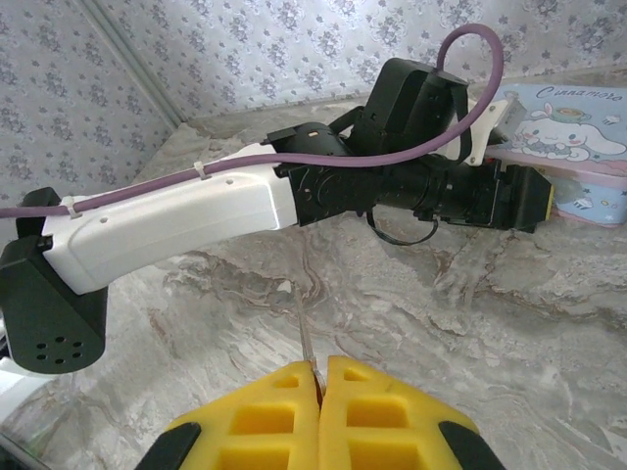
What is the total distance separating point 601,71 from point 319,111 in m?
0.452

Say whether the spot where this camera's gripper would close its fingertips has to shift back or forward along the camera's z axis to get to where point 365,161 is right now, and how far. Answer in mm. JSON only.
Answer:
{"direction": "forward", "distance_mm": 187}

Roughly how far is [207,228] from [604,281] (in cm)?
36.5

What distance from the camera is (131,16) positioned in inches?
31.99

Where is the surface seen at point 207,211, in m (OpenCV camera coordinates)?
(-0.080, -0.017, 0.283)

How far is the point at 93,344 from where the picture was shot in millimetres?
298

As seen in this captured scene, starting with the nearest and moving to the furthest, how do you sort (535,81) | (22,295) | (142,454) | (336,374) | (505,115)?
(336,374) → (22,295) → (505,115) → (142,454) → (535,81)

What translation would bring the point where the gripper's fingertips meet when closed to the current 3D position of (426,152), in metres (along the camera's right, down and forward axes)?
(0.079, -0.095, 0.179)

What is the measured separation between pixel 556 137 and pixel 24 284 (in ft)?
1.581

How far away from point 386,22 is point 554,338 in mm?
539

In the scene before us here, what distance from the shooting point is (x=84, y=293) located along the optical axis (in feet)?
0.920

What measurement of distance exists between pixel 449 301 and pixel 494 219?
10.3cm

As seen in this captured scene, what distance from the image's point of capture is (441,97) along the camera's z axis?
295 mm

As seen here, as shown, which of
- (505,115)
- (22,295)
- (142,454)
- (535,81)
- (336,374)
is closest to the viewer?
(336,374)

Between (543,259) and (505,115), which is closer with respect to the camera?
(505,115)

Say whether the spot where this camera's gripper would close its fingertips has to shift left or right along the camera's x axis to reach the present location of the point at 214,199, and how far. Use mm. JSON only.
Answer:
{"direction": "left", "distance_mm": 75}

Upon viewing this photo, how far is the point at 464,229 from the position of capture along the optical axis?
0.454m

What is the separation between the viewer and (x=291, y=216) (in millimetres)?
303

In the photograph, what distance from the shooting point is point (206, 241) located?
0.977 ft

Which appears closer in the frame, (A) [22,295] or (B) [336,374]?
(B) [336,374]

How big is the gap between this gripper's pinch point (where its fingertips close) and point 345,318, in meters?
0.351

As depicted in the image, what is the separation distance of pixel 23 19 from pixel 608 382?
1032mm

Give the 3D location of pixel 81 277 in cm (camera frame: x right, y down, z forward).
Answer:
(-16.5, 3.0, 26.9)

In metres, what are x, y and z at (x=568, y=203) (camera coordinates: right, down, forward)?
(0.256, -0.033, 0.383)

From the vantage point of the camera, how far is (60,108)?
777 millimetres

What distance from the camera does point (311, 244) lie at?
0.533 meters
